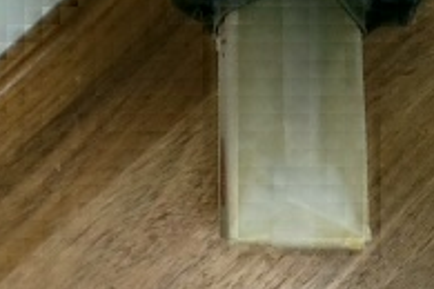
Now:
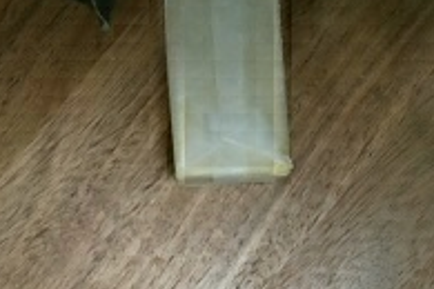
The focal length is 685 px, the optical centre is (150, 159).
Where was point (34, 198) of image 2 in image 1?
[162, 184]
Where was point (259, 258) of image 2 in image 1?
[366, 270]
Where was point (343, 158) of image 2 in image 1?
out of view
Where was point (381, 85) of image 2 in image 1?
out of view
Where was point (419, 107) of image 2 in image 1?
out of view
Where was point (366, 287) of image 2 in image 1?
out of view
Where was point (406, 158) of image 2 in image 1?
out of view
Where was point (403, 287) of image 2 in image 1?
out of view
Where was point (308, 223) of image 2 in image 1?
[418, 243]
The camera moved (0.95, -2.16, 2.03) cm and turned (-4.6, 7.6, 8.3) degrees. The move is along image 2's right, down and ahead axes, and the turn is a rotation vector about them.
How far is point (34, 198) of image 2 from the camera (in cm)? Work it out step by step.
In image 1: (162, 184)
Lens distortion: small
Without the rotation = (162, 184) rotated by (4.6, -7.6, -8.3) degrees = (71, 134)
Parallax in y = 134 - 198 = -64 px
Pixels from centre = 134 - 159 = -25 px
Depth = (focal length × move down - pixels from centre × move ahead) / parallax = (685 × (-2.16) - (-25) × 2.03) / (-64) = (-1479.6 - (-50.75)) / (-64) = -1428.85 / (-64) = 22.3 cm
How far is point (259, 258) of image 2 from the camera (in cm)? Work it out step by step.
In image 1: (366, 270)
Lens distortion: small
Without the rotation = (366, 270) rotated by (4.6, -7.6, -8.3) degrees = (278, 187)
Parallax in y = 187 - 258 = -71 px
Pixels from centre = 187 - 159 = 28 px
Depth = (focal length × move down - pixels from centre × move ahead) / parallax = (685 × (-2.16) - 28 × 2.03) / (-71) = (-1479.6 - 56.84) / (-71) = -1536.44 / (-71) = 21.6 cm
